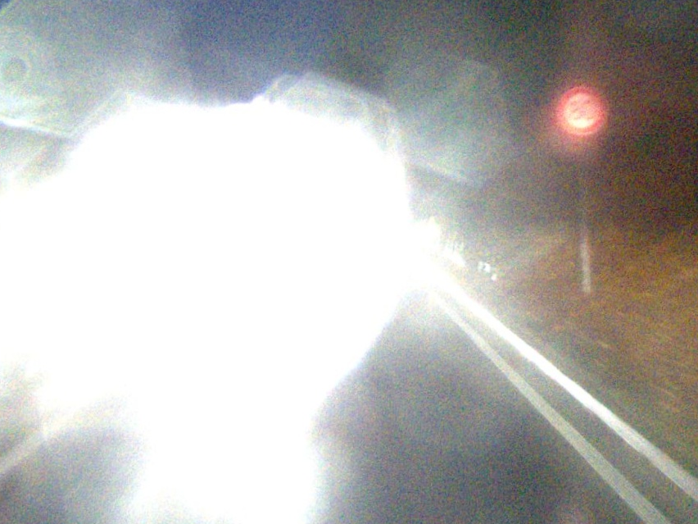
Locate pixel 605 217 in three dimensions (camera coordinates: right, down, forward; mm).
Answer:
(4137, -679, 21232)

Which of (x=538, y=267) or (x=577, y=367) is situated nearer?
(x=577, y=367)

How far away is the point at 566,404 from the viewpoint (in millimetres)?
9629

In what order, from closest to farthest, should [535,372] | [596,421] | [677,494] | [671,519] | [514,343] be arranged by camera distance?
[671,519] < [677,494] < [596,421] < [535,372] < [514,343]

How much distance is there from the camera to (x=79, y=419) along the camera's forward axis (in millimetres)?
9179

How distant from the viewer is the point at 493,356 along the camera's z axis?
13.2 m

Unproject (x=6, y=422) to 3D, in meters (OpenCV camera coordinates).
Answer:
(-2.25, 1.00, 8.81)

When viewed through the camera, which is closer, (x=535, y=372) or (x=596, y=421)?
(x=596, y=421)

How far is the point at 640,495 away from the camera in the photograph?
275 inches

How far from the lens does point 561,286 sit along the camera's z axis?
59.5ft

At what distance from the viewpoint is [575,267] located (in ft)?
64.3

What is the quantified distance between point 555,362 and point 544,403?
1.83 metres

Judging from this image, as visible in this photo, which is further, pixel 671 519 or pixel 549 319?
pixel 549 319

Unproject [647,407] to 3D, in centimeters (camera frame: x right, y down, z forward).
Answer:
(204, 95, 906)

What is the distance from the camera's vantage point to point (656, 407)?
9238 mm

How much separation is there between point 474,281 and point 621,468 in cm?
1469

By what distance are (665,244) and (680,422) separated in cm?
893

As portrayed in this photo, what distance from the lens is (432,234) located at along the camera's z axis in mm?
34681

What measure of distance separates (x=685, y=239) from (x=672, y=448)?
9.39m

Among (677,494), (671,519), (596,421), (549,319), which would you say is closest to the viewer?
(671,519)

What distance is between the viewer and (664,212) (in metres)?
19.9

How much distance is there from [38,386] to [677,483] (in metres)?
5.07

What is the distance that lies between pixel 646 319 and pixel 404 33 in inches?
1354
